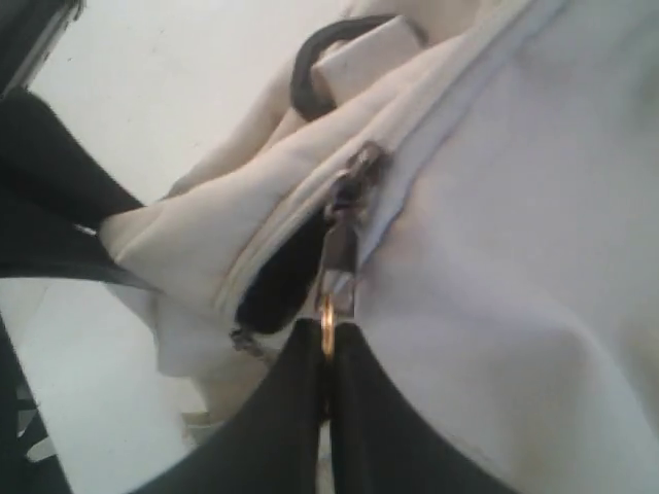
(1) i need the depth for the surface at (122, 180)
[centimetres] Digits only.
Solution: 41.3
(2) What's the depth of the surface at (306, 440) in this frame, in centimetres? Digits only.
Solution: 7.1
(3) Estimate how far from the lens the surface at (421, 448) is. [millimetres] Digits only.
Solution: 71
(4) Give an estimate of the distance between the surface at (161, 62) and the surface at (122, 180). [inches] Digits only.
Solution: 4.0
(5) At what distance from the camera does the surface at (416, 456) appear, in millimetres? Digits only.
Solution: 68
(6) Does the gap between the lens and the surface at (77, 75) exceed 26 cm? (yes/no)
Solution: yes
